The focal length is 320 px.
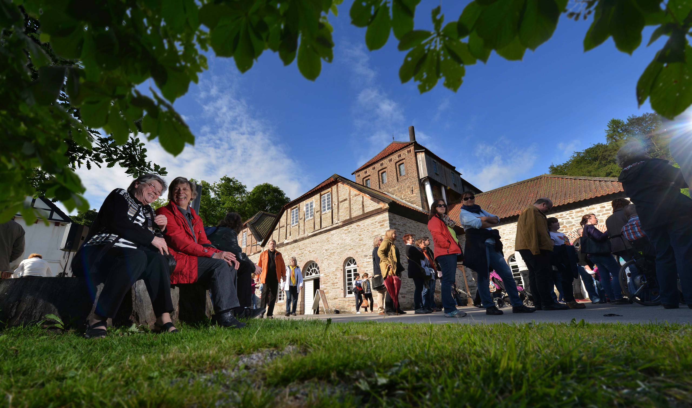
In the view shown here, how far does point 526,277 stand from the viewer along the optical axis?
14625 mm

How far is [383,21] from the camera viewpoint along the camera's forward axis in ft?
3.91

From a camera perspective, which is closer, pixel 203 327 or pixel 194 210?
pixel 203 327

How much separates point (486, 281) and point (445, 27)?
4597 millimetres

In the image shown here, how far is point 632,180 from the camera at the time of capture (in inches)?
154

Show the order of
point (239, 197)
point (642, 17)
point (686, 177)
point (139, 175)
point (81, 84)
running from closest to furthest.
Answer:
point (642, 17) < point (81, 84) < point (686, 177) < point (139, 175) < point (239, 197)

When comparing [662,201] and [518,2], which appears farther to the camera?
[662,201]

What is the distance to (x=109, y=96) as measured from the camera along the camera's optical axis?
1208 millimetres

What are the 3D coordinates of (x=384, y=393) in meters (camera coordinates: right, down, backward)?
(0.14, 0.69, -1.17)

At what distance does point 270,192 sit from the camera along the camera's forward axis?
119 feet

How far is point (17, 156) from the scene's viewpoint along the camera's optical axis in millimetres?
1229

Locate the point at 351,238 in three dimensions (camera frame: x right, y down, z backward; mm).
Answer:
(307, 1822, -17062)

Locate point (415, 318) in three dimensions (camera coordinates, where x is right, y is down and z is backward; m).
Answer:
(1.06, 1.74, -4.89)

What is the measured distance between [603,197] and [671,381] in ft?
56.0

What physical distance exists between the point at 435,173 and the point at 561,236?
18.1 metres

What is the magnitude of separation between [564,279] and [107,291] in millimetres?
6917

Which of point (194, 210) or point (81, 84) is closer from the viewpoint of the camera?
point (81, 84)

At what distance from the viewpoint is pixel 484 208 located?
65.2ft

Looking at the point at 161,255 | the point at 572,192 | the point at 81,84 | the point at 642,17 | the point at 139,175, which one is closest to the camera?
the point at 642,17

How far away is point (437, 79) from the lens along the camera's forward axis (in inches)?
52.2

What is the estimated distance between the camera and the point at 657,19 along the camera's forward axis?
0.99m

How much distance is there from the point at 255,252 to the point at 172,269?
23444 mm

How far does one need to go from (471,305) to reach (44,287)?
1431 cm
